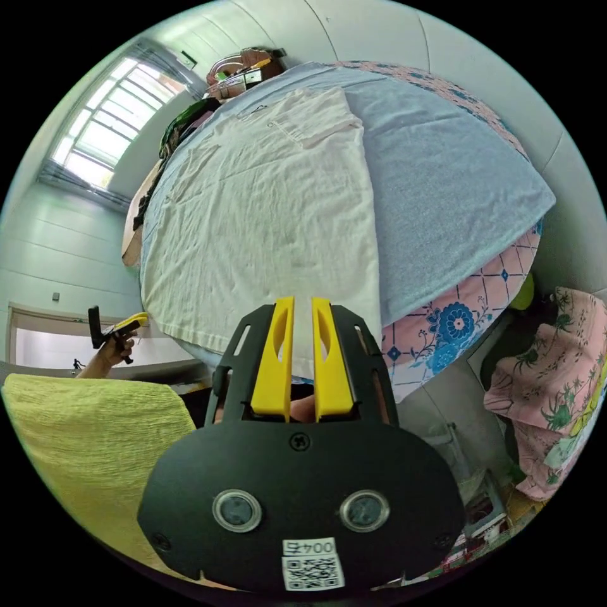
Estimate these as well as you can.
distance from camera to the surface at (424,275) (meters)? About 0.199 m.
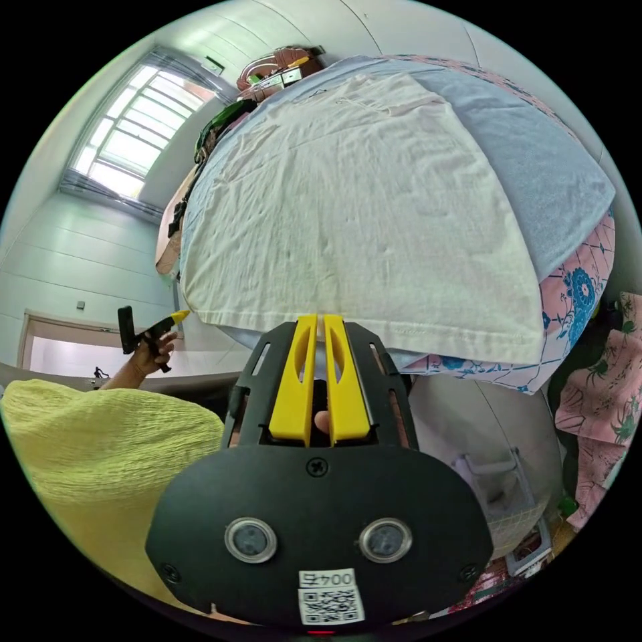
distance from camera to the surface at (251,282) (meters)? About 0.299 m.
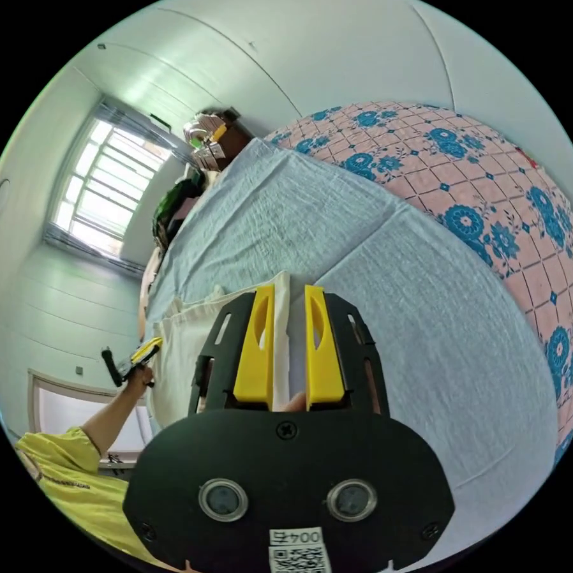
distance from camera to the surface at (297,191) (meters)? About 0.327 m.
